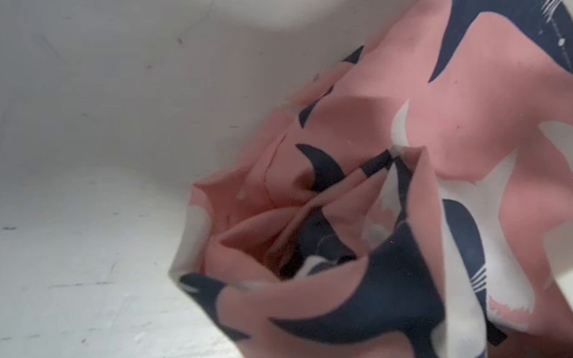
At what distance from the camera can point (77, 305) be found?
0.555 ft

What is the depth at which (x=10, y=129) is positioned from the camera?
159 mm

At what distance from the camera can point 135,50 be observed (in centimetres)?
16.0

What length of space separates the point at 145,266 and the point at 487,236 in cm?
14.1

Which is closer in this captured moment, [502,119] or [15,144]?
[15,144]

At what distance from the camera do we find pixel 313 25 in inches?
6.61

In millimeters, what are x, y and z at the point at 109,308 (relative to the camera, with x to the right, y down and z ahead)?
(-58, 42, 171)

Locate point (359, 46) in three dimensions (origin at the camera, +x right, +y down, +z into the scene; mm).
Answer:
(32, -53, 172)

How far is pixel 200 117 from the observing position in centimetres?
16.7

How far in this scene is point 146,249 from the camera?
0.17m

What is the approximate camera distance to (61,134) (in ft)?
0.53

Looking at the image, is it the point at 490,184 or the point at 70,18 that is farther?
the point at 490,184

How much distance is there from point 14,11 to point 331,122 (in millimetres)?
104

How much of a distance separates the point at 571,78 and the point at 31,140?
22.6 centimetres

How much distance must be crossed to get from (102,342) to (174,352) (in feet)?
0.08

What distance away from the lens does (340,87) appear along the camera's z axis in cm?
15.2

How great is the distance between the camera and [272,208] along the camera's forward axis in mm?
153

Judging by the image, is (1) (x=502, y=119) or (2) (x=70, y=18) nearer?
(2) (x=70, y=18)

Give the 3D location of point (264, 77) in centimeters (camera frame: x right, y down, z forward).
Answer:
(-0.7, -3.7, 16.8)

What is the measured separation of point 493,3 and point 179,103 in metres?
0.14
